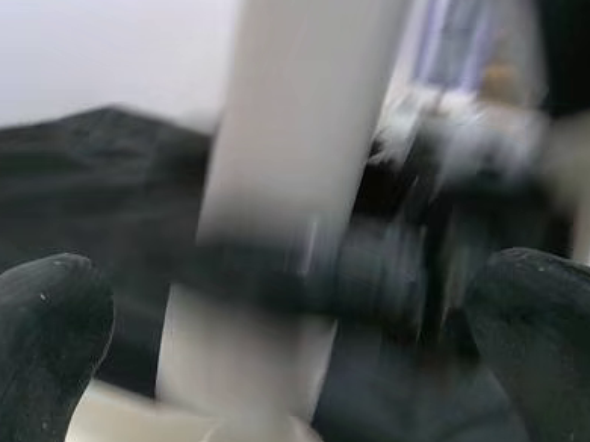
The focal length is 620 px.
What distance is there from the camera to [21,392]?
0.063 meters

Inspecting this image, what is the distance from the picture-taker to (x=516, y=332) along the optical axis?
0.282 ft

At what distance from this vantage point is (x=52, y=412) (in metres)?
0.070

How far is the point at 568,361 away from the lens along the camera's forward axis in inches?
3.19

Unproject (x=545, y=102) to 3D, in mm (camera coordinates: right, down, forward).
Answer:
(60, -28, 154)

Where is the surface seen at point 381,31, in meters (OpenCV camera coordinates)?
(0.022, -0.049, 0.164)

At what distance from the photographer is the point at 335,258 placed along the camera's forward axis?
160 millimetres

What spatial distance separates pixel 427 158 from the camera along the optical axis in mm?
169

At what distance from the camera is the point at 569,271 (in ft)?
0.293

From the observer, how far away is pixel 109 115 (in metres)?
0.820

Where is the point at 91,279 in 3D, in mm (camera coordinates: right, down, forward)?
(-30, 9, 89)

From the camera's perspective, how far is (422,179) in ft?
0.547
